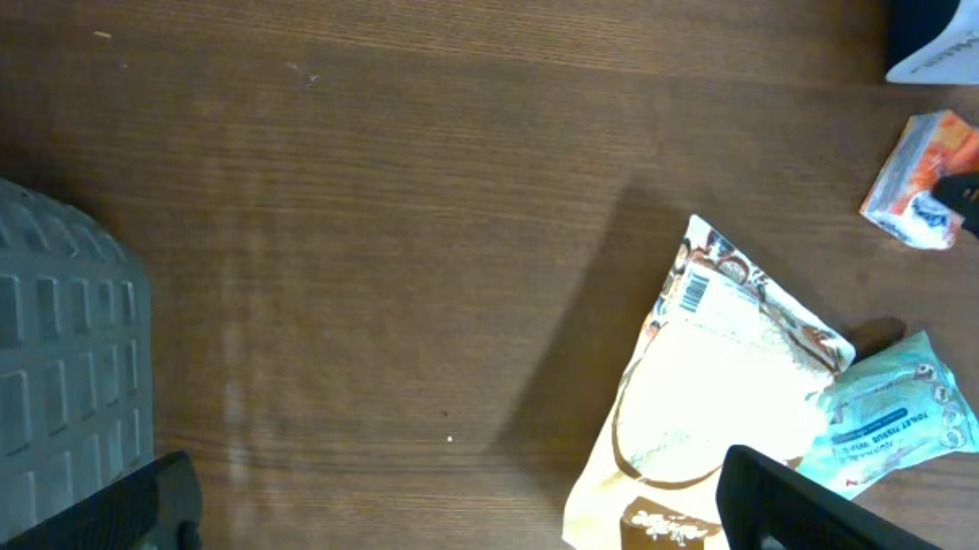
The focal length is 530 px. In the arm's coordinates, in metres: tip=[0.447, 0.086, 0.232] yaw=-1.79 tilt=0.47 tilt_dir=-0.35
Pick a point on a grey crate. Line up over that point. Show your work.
Grey crate: at (46, 283)
Going straight down, the gripper lands at: (435, 347)
Error right in the picture ≈ -0.163 m
Error up in the picture ≈ 0.036 m
Picture right, in the arm's axes = (cos(yaw), sin(yaw)) = (cos(-1.79), sin(-1.79)) = (-0.217, -0.976)
Picture up, in the arm's axes = (-sin(yaw), cos(yaw)) = (0.976, -0.217)
Move = error right × picture right + error up × picture up = -0.163 × (-0.217, -0.976) + 0.036 × (0.976, -0.217) = (0.071, 0.151) m
New position = tip + move = (0.447, 0.086) + (0.071, 0.151) = (0.518, 0.237) m
Length of the move = √(0.071² + 0.151²) = 0.167 m
Already lined up (within 0.02 m)? 0.167 ≥ 0.02, so no
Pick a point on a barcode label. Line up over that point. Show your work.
Barcode label: at (696, 283)
Going straight down, the gripper lands at: (435, 347)
Error right in the picture ≈ 0.160 m
Error up in the picture ≈ 0.042 m
Picture right, in the arm's axes = (cos(yaw), sin(yaw)) = (cos(-1.79), sin(-1.79)) = (-0.217, -0.976)
Picture up, in the arm's axes = (-sin(yaw), cos(yaw)) = (0.976, -0.217)
Move = error right × picture right + error up × picture up = 0.160 × (-0.217, -0.976) + 0.042 × (0.976, -0.217) = (0.006, -0.165) m
New position = tip + move = (0.447, 0.086) + (0.006, -0.165) = (0.453, -0.079) m
Length of the move = √(0.006² + (-0.165)²) = 0.165 m
Already lined up (within 0.02 m)? 0.165 ≥ 0.02, so no
